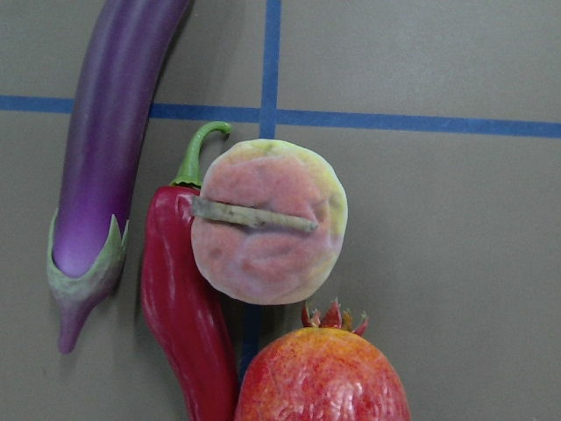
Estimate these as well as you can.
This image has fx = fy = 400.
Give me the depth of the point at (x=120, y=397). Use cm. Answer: 22.7 centimeters.
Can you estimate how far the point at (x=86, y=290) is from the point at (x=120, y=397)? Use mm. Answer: It comes to 66 millimeters.
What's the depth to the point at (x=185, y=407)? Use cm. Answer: 22.6 centimeters.
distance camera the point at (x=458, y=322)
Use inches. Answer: The camera is 9.1 inches from the point at (x=458, y=322).
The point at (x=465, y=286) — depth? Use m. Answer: The camera is 0.233 meters from the point at (x=465, y=286).
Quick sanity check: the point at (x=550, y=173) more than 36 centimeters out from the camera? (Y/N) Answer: N
